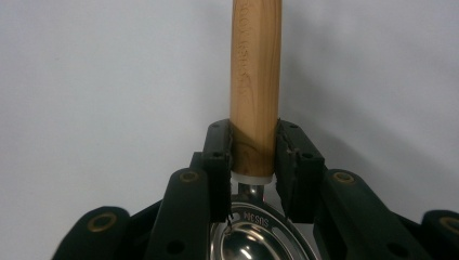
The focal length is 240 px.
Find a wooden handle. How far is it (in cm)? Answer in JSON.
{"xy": [256, 41], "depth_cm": 8.6}
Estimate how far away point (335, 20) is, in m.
0.146
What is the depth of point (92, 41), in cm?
17.6
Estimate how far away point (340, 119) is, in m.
0.137
